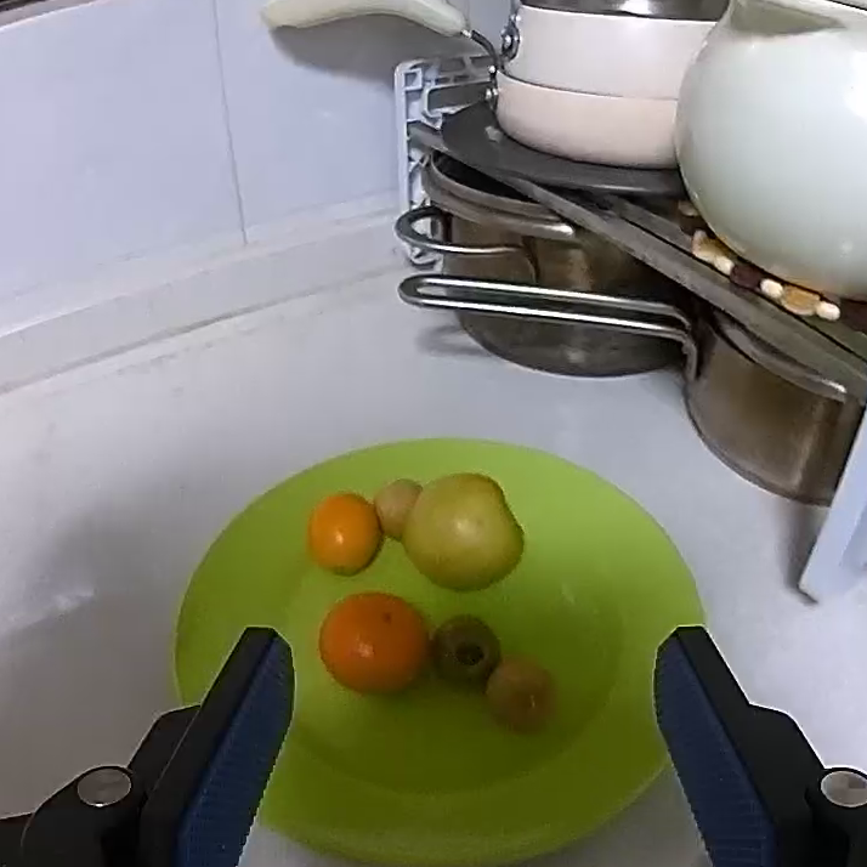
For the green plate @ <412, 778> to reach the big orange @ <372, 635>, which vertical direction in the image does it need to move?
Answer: Up.
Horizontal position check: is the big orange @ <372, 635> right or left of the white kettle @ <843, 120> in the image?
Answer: Left.
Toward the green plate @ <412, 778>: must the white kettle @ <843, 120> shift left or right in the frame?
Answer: Left.
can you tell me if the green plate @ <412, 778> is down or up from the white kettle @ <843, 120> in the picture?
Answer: Down.
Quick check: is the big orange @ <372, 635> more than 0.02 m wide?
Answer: Yes.
